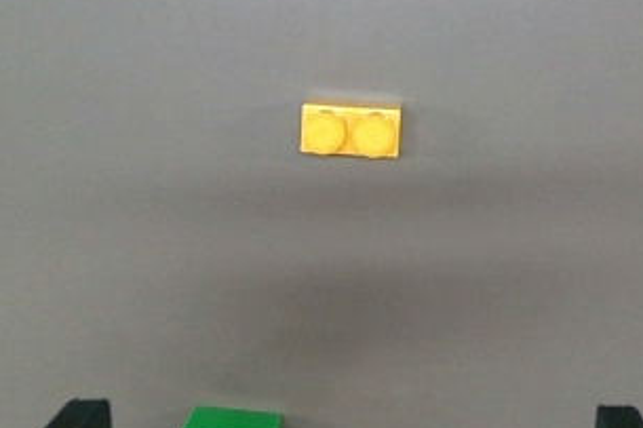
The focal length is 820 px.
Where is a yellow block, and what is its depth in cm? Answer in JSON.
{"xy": [334, 129], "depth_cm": 51.6}
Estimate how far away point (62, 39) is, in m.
0.547
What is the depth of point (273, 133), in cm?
55.7
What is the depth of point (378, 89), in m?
0.555
